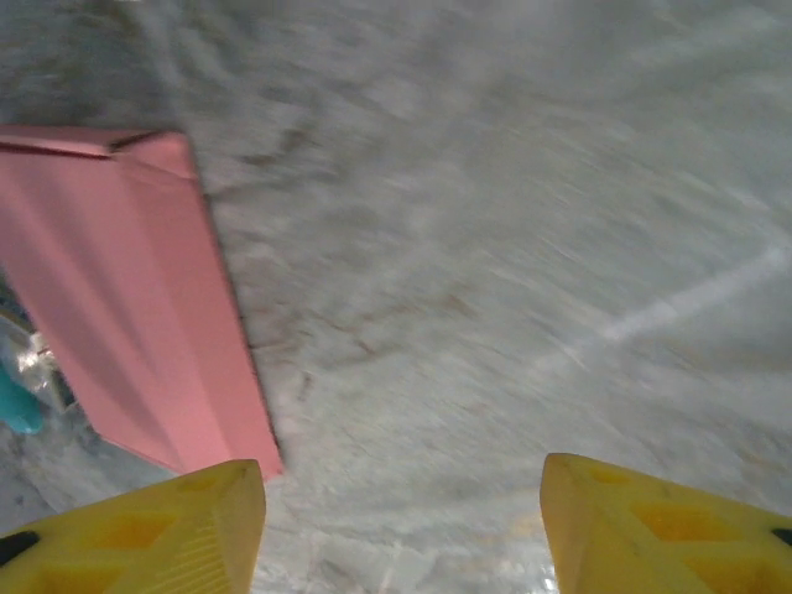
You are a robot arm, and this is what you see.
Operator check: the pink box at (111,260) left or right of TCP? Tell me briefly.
That's left.

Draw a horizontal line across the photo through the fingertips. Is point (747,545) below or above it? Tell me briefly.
Point (747,545) appears below the fingertips in the photo.

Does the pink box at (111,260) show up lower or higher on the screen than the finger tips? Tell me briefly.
In the photo, the pink box at (111,260) appears higher than the finger tips.

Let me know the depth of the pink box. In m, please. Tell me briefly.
It's roughly 0.206 metres from the lens.

